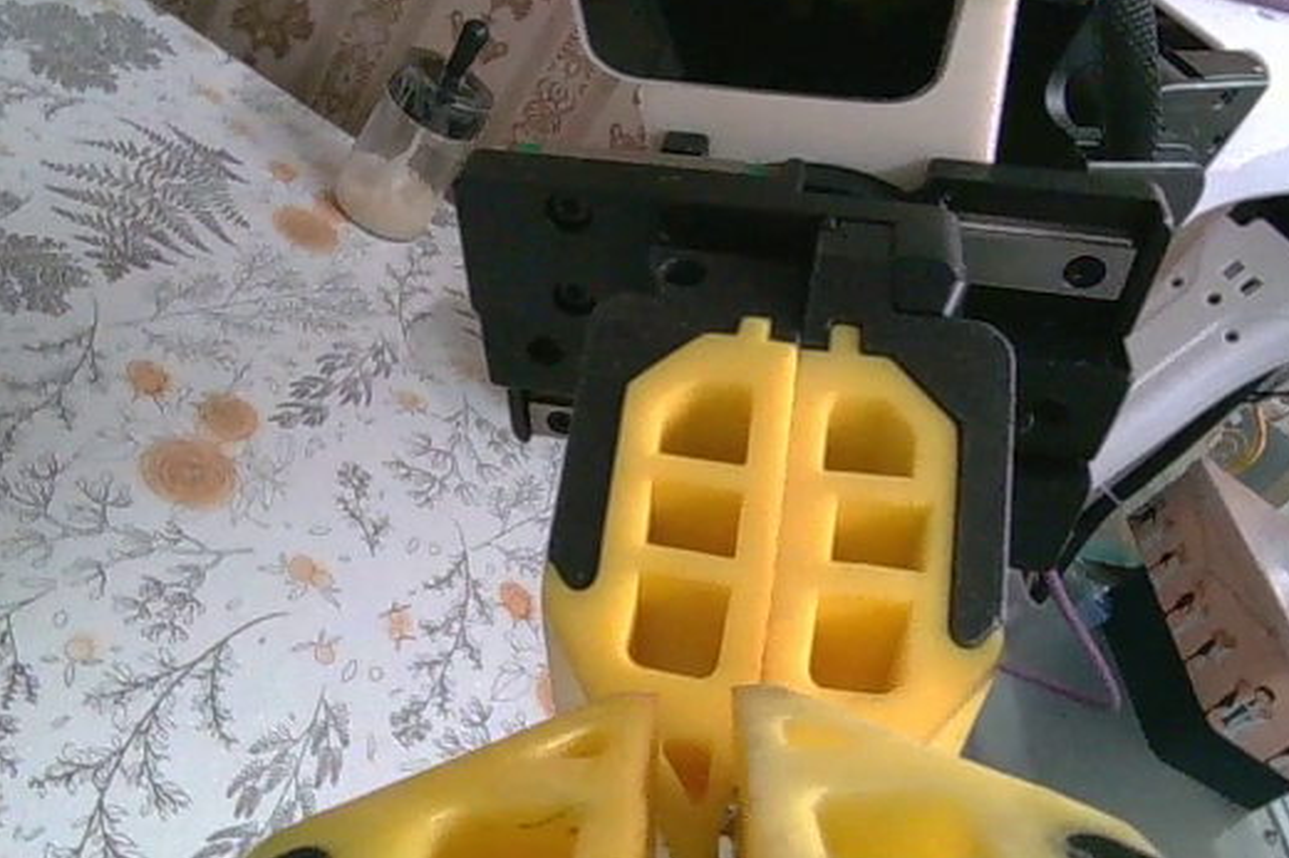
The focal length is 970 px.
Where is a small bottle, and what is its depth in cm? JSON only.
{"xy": [417, 135], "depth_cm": 59.4}
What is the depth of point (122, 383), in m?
0.43
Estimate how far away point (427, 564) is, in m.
0.47
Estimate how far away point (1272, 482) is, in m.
1.21
